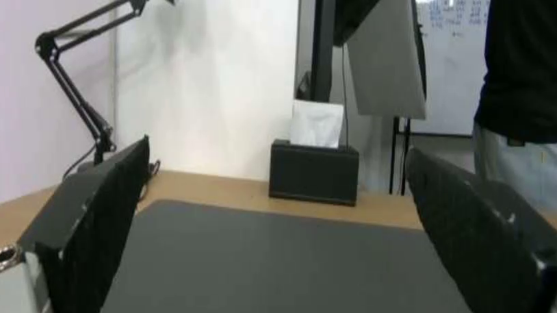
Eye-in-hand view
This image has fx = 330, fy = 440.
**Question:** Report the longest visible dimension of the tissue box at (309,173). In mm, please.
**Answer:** approximately 193 millimetres

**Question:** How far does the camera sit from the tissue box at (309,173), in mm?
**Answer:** approximately 747 millimetres

